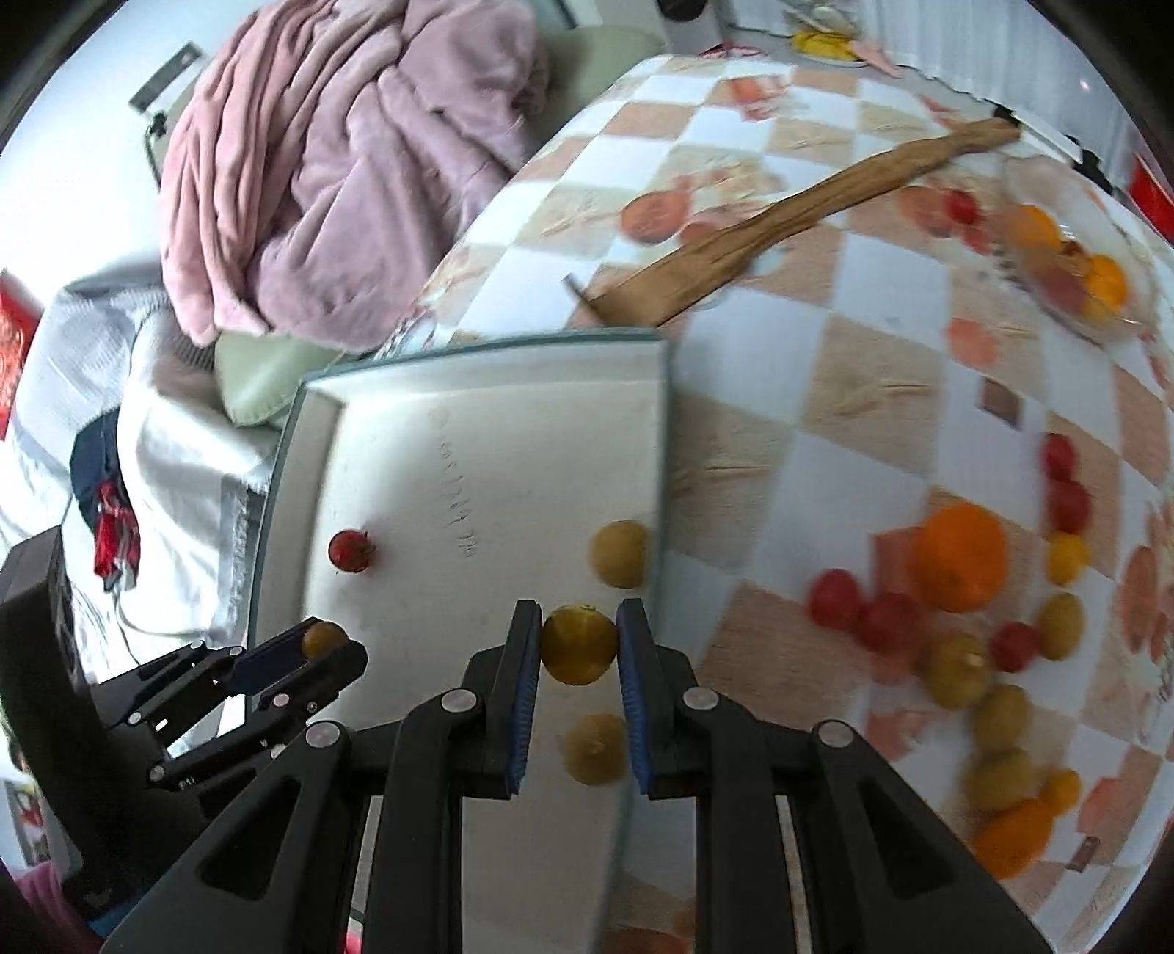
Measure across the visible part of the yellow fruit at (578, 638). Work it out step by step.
Actual size ≈ 2.1 cm
Edge pixels: (578, 605), (578, 685)
Size in pixels = 685 - 605 = 80 px
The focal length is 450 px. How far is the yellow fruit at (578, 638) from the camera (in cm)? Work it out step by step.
Depth = focal length × actual size / size in pixels = 450 × 2.1 / 80 = 11.8 cm
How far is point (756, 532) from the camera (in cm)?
16.3
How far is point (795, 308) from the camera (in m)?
0.180
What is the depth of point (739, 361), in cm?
18.4
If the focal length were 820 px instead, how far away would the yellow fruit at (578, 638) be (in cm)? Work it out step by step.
Depth = focal length × actual size / size in pixels = 820 × 2.1 / 80 = 21.5 cm
